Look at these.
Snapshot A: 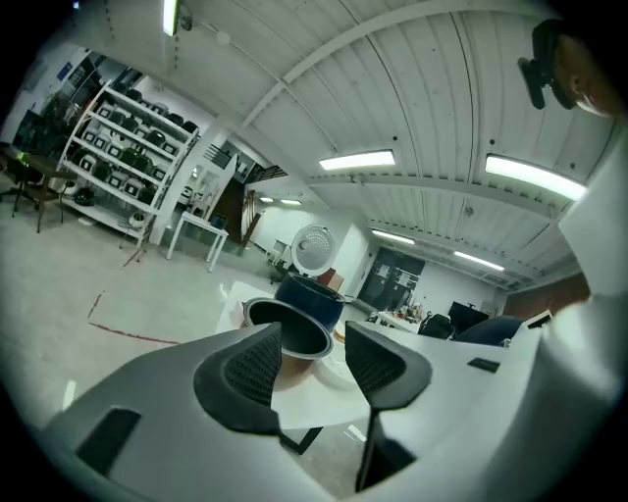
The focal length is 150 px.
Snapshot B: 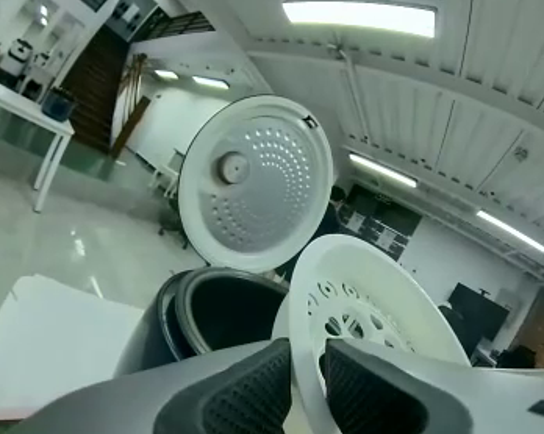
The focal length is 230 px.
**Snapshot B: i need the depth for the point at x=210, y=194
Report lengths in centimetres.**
Along the camera's viewing axis, the point at x=210, y=194 is 30cm out.

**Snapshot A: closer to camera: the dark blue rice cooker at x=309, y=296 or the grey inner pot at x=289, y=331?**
Checking the dark blue rice cooker at x=309, y=296 against the grey inner pot at x=289, y=331, the one with less depth is the grey inner pot.

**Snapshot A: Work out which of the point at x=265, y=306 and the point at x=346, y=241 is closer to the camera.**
Comparing how far the point at x=265, y=306 and the point at x=346, y=241 are from the camera, the nearer is the point at x=265, y=306.

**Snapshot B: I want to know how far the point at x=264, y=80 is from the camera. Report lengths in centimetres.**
The camera sees the point at x=264, y=80 at a depth of 340cm.

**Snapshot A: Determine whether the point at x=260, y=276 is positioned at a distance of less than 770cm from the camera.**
yes

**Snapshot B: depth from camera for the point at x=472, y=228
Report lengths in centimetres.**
The picture puts the point at x=472, y=228 at a depth of 357cm.

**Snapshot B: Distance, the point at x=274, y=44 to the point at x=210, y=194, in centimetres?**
Straight-line distance, the point at x=274, y=44 to the point at x=210, y=194: 316cm.

